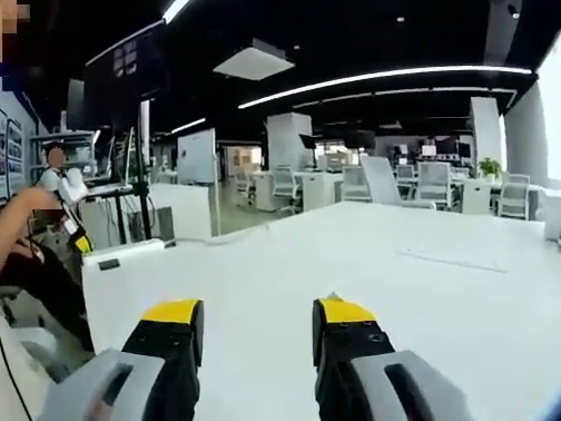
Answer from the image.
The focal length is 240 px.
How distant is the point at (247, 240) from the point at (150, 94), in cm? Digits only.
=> 70.9
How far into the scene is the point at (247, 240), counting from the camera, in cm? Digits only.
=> 63.9
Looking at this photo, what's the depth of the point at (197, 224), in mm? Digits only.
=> 2092
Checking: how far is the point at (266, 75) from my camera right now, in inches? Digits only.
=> 135.5
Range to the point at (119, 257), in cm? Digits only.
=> 45.6
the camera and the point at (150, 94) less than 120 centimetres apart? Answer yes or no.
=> Yes
